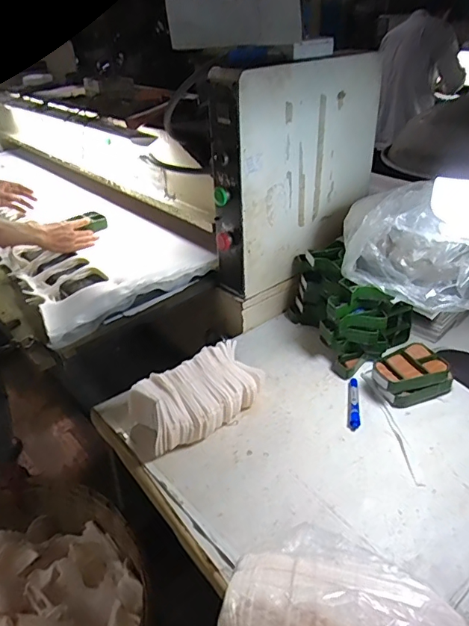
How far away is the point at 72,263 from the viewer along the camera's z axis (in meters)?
1.240

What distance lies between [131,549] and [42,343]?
512mm

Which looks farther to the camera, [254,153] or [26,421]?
[26,421]

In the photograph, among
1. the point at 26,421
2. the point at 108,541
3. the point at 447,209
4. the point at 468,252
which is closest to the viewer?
the point at 447,209

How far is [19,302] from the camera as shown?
1.152m

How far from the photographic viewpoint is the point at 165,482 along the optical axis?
82.9cm

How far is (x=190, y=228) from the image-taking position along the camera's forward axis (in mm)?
1229

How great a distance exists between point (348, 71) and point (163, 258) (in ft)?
2.432

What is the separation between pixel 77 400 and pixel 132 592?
1270mm

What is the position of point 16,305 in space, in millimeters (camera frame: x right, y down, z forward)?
(-521, -19, 1136)

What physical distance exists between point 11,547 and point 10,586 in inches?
5.25

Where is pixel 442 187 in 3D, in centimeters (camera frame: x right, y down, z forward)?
(29.0, -17.4, 66.3)

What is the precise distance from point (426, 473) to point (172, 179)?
932mm

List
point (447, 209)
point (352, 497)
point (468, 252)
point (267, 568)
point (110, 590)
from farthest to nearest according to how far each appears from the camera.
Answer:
point (110, 590), point (468, 252), point (352, 497), point (447, 209), point (267, 568)

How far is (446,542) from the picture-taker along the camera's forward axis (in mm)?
725

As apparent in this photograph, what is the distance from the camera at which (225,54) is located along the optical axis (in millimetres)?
1001

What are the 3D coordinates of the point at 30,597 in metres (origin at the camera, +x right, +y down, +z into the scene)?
(-0.424, 0.591, 0.987)

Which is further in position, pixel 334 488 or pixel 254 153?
pixel 254 153

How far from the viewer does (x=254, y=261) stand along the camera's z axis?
3.671 feet

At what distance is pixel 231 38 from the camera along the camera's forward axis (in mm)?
975

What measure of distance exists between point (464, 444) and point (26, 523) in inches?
41.17

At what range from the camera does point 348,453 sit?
87.5 centimetres

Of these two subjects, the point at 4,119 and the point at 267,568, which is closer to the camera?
the point at 267,568
